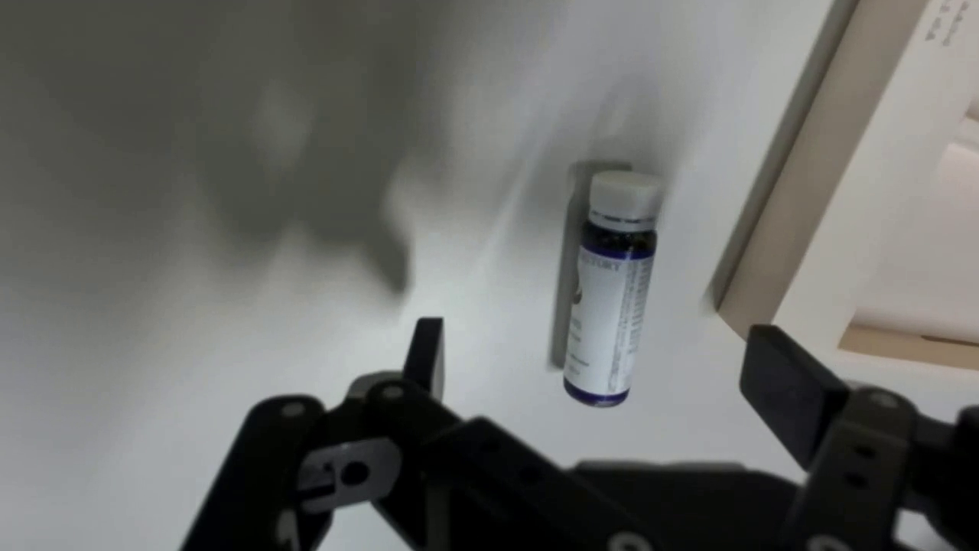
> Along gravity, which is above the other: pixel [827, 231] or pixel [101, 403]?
It's pixel [827, 231].
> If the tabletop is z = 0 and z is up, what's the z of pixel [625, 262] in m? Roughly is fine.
Its height is 0.02 m.
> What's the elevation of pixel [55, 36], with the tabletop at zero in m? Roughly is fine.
Its height is 0.00 m.
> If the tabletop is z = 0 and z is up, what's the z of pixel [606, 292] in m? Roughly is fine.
Its height is 0.02 m.
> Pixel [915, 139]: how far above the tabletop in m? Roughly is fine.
Its height is 0.03 m.
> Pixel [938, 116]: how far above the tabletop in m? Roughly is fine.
It's 0.03 m up.
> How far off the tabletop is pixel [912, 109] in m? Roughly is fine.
Its height is 0.03 m.
